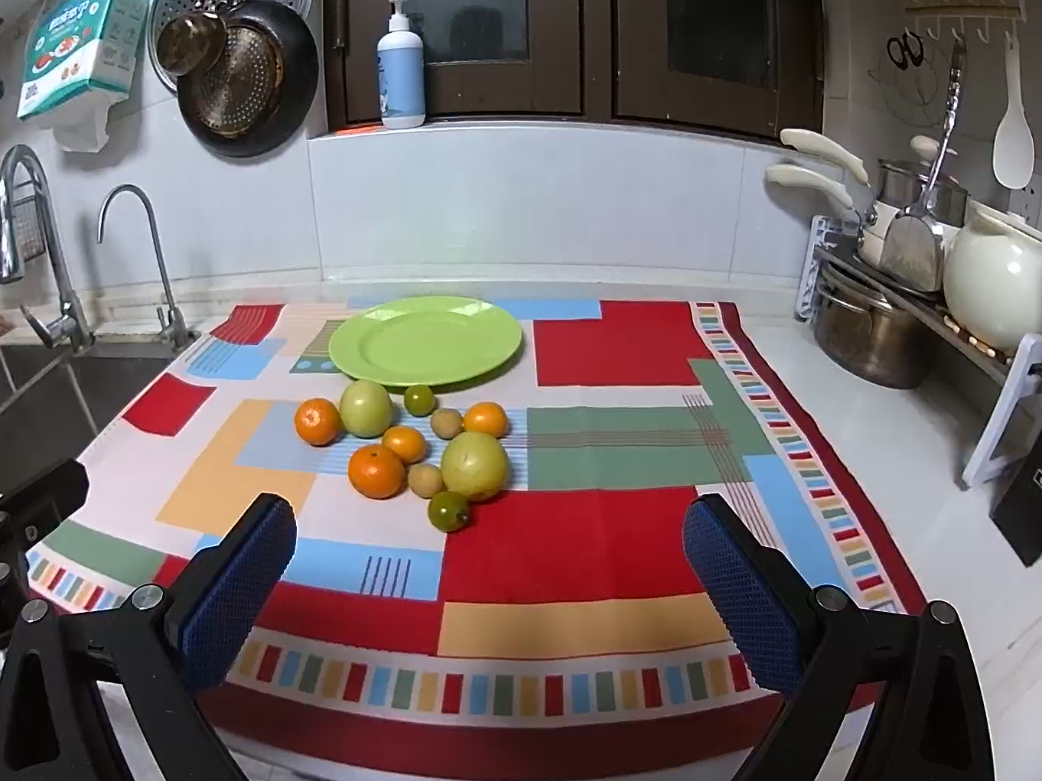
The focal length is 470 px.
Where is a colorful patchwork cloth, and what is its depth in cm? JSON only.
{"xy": [552, 639], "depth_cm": 23.2}
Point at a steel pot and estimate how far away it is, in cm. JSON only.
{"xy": [867, 335], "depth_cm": 44.5}
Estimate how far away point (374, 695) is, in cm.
19.8
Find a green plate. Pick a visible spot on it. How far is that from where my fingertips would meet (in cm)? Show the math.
Where the fingertips would meet: pixel (493, 485), depth ≈ 12.9 cm
Green plate: pixel (425, 338), depth ≈ 55.6 cm
Forward = object depth - fingertip depth = 55.6 - 12.9 = 42.7 cm
Right of the fingertips ≈ -7.7 cm
Down from the fingertips ≈ -5.7 cm
Straight-line distance = √(forward² + right² + down²) = √(42.7² + (-7.7)² + (-5.7)²) = 43.8 cm
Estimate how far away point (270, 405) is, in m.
0.441
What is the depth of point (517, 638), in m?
0.234
